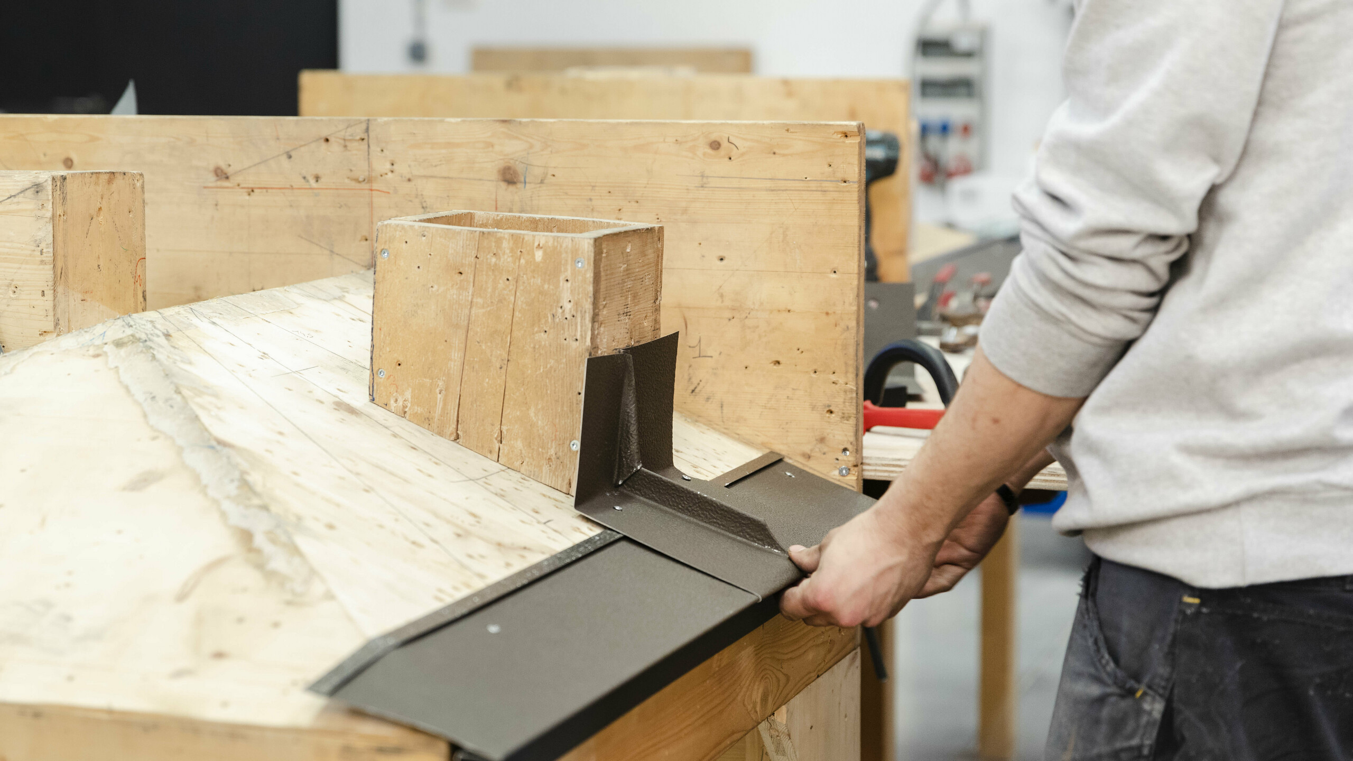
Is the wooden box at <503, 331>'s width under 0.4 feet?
No.

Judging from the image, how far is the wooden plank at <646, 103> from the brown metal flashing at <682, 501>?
5.8 feet.

